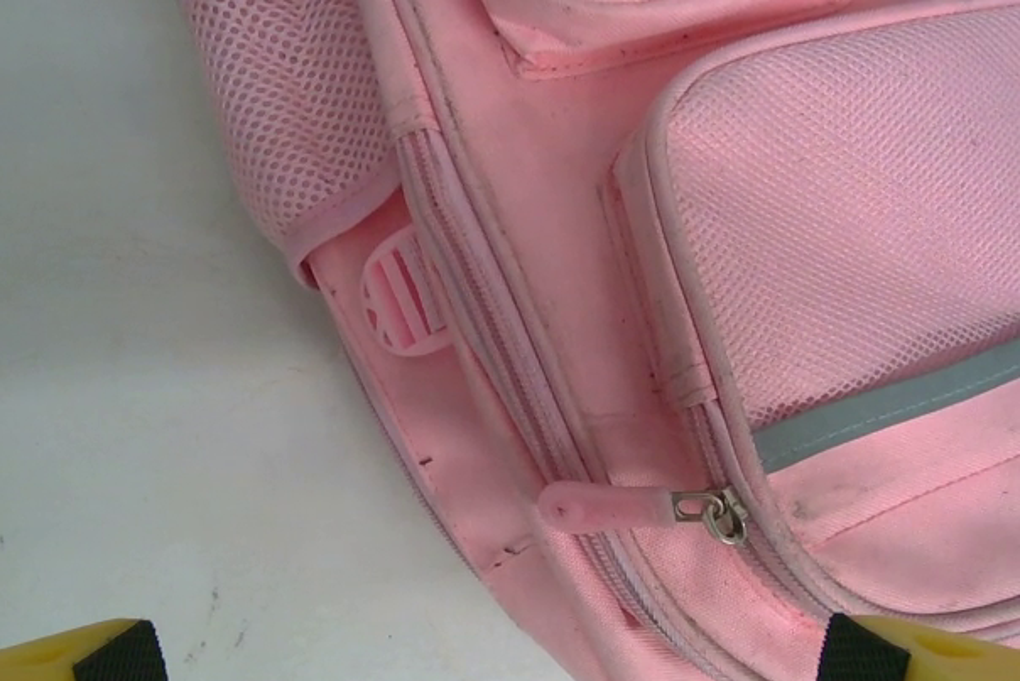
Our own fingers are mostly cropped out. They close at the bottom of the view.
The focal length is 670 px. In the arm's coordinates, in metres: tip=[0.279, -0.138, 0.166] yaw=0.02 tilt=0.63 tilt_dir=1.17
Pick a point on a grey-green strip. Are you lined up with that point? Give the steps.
Grey-green strip: pixel (792, 440)
Going straight down, the gripper lands at: (374, 551)
Error right in the image: about 0.080 m
Error up in the image: about 0.031 m
Image right, in the arm's axes = (cos(yaw), sin(yaw)) = (cos(0.02), sin(0.02)) = (1.000, 0.020)
Image up, in the arm's axes = (-sin(yaw), cos(yaw)) = (-0.020, 1.000)
Move = error right * image right + error up * image up = 0.080 * (1.000, 0.020) + 0.031 * (-0.020, 1.000) = (0.079, 0.033) m
Goal = tip + move = (0.279, -0.138) + (0.079, 0.033) = (0.358, -0.105) m
Length of the move = sqrt(0.079^2 + 0.033^2) = 0.086 m
Lined up (within 0.02 m)? 0.086 >= 0.02, so no
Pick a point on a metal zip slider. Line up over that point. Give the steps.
Metal zip slider: pixel (721, 511)
Going straight down, the gripper lands at: (374, 551)
Error right in the image: about 0.060 m
Error up in the image: about 0.017 m
Image right, in the arm's axes = (cos(yaw), sin(yaw)) = (cos(0.02), sin(0.02)) = (1.000, 0.020)
Image up, in the arm's axes = (-sin(yaw), cos(yaw)) = (-0.020, 1.000)
Move = error right * image right + error up * image up = 0.060 * (1.000, 0.020) + 0.017 * (-0.020, 1.000) = (0.060, 0.018) m
Goal = tip + move = (0.279, -0.138) + (0.060, 0.018) = (0.339, -0.120) m
Length of the move = sqrt(0.060^2 + 0.018^2) = 0.063 m
Lined up before moving (within 0.02 m)? 0.063 >= 0.02, so no
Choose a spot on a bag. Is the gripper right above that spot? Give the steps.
Bag: pixel (666, 266)
Going straight down, the gripper lands at: (374, 551)
Error right in the image: about 0.050 m
Error up in the image: about 0.070 m
Image right, in the arm's axes = (cos(yaw), sin(yaw)) = (cos(0.02), sin(0.02)) = (1.000, 0.020)
Image up, in the arm's axes = (-sin(yaw), cos(yaw)) = (-0.020, 1.000)
Move = error right * image right + error up * image up = 0.050 * (1.000, 0.020) + 0.070 * (-0.020, 1.000) = (0.049, 0.071) m
Goal = tip + move = (0.279, -0.138) + (0.049, 0.071) = (0.328, -0.067) m
Length of the move = sqrt(0.049^2 + 0.071^2) = 0.086 m
Lined up (within 0.02 m)? 0.086 >= 0.02, so no
